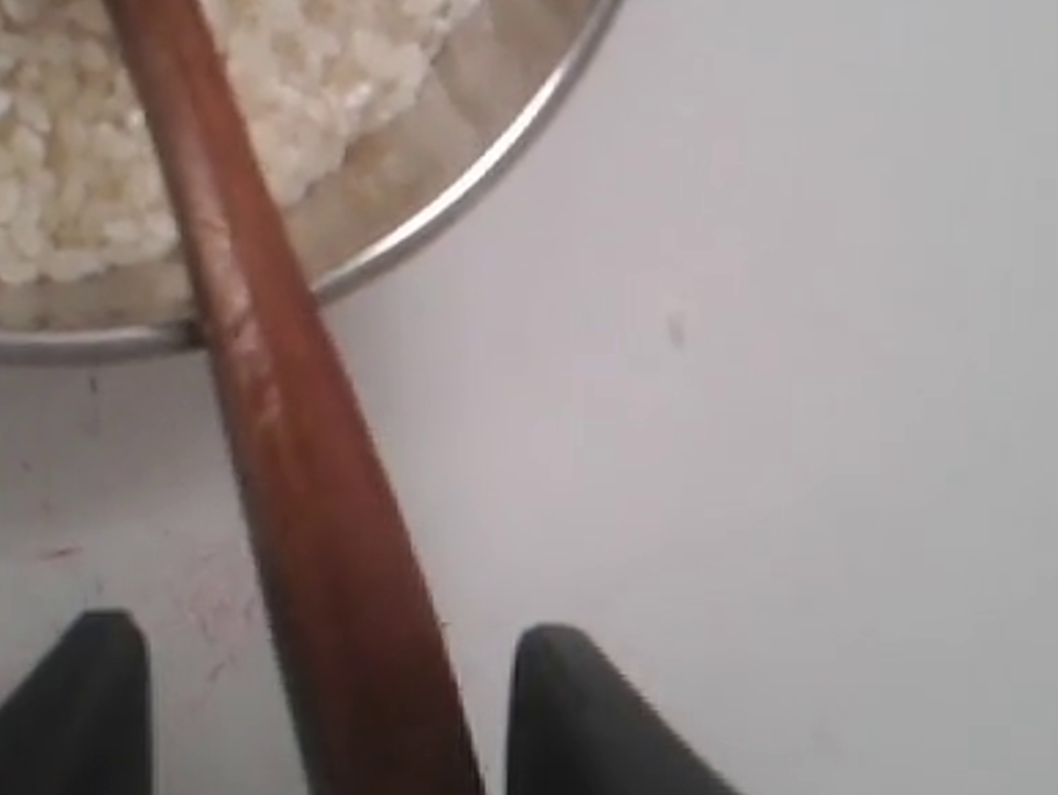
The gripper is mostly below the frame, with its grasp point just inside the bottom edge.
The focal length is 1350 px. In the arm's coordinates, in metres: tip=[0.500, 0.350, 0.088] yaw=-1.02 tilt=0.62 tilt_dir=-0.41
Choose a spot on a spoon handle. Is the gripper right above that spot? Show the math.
Spoon handle: at (275, 393)
Spot straight below the gripper: (344, 761)
Gap right in the image ≈ -0.009 m
Gap up in the image ≈ 0.033 m
Image right, in the arm's axes = (cos(yaw), sin(yaw)) = (cos(-1.02), sin(-1.02)) = (0.523, -0.852)
Image up, in the arm's axes = (-sin(yaw), cos(yaw)) = (0.852, 0.523)
Move = gap right · image right + gap up · image up = -0.009 · (0.523, -0.852) + 0.033 · (0.852, 0.523) = (0.023, 0.025) m
New position = tip + move = (0.500, 0.350) + (0.023, 0.025) = (0.523, 0.375) m
Distance to move = √(0.023² + 0.025²) = 0.034 m
Lined up (within 0.02 m)? 0.034 ≥ 0.02, so no
